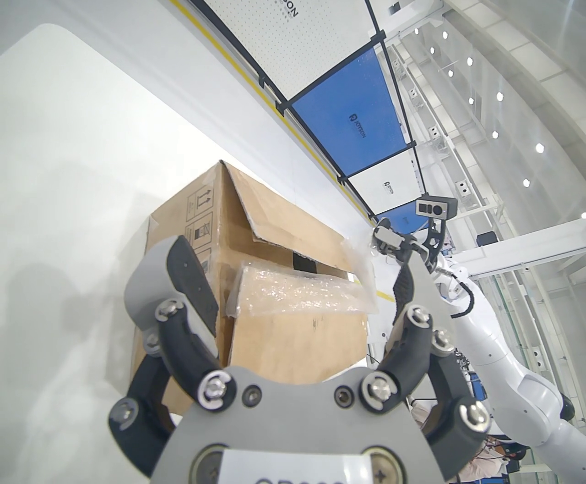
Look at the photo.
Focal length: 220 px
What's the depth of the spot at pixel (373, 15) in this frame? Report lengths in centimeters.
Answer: 163.5
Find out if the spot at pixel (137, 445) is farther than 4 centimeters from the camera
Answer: Yes
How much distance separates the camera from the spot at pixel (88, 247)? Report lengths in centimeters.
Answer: 24.0
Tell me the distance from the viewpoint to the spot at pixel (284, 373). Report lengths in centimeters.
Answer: 20.8
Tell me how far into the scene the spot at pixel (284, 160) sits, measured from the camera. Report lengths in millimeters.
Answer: 2058
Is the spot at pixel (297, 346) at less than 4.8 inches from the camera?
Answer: No
